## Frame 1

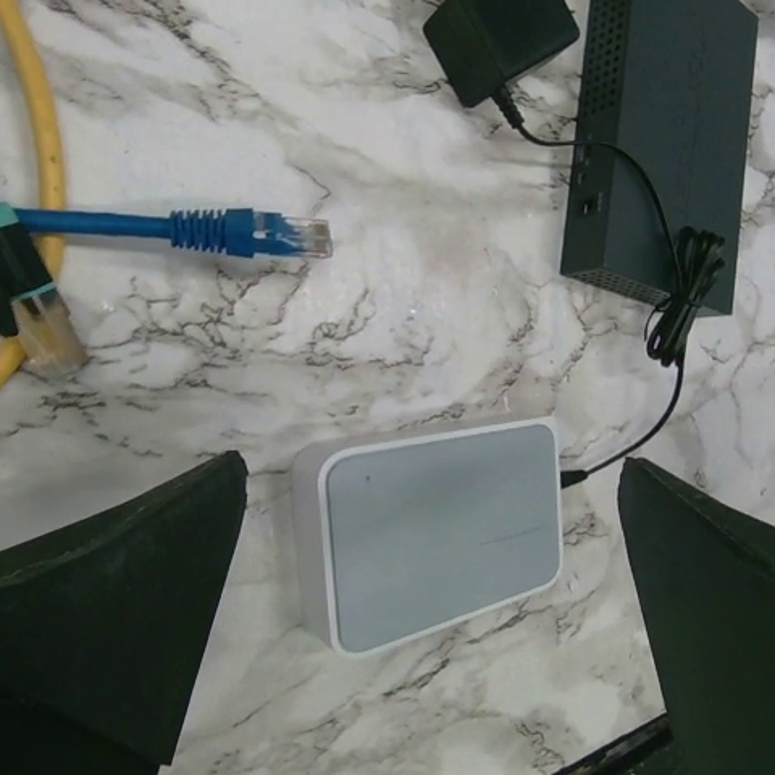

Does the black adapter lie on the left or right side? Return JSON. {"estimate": "right"}
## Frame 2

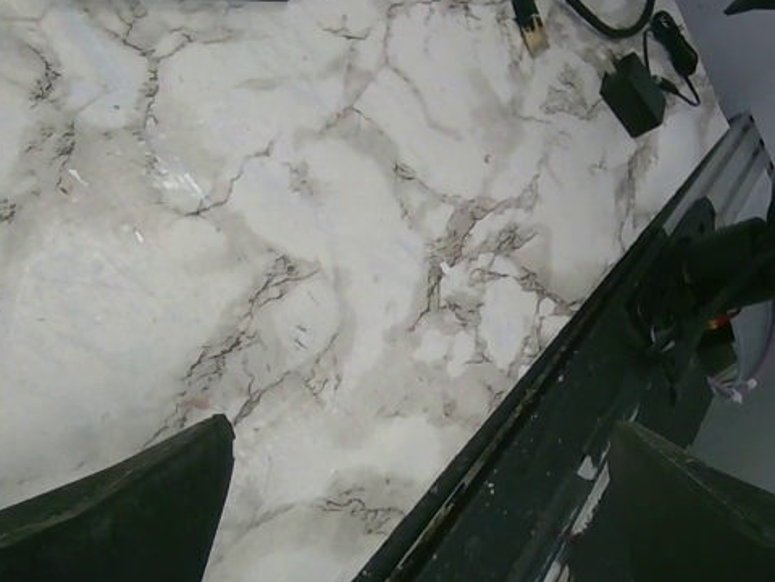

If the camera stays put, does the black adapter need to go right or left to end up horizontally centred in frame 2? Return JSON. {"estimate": "left"}
